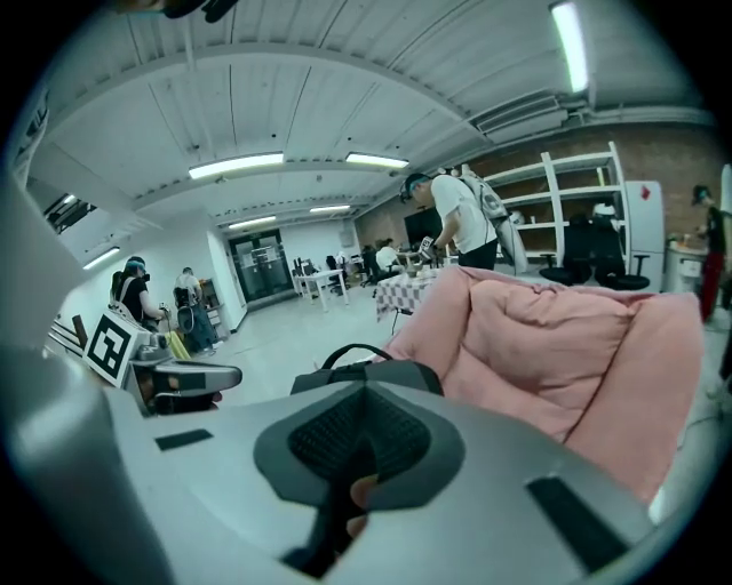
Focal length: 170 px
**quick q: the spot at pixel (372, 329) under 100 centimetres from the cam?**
no

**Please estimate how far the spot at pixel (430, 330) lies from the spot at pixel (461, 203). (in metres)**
1.012 metres

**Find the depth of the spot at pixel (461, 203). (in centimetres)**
100.6 centimetres

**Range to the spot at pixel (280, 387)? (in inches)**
57.3 inches

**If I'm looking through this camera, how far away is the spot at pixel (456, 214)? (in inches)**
41.0 inches

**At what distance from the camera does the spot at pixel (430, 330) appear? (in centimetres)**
46.9 centimetres

